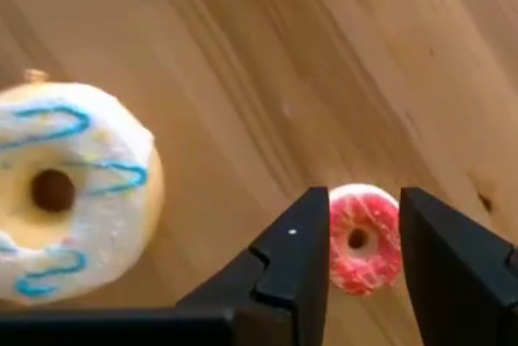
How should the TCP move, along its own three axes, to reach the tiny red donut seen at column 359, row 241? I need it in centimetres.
0.4 centimetres to the right, 6.8 centimetres down, 8.5 centimetres forward
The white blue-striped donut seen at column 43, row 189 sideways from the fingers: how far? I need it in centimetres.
11.9 centimetres to the left
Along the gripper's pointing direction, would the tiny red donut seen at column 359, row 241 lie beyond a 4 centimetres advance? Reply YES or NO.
YES
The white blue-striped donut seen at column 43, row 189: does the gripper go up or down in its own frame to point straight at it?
down
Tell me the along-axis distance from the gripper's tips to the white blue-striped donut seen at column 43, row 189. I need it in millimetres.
66 millimetres
